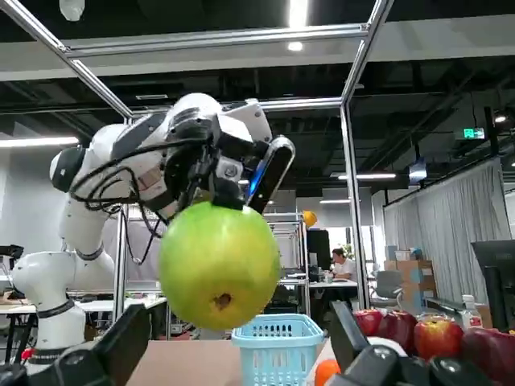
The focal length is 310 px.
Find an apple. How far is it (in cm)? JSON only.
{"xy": [219, 253], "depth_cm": 19.8}
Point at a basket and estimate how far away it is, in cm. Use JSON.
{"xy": [278, 343], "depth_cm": 67.5}
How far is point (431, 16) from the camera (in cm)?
245.6
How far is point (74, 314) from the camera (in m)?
0.825
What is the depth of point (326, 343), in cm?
80.0
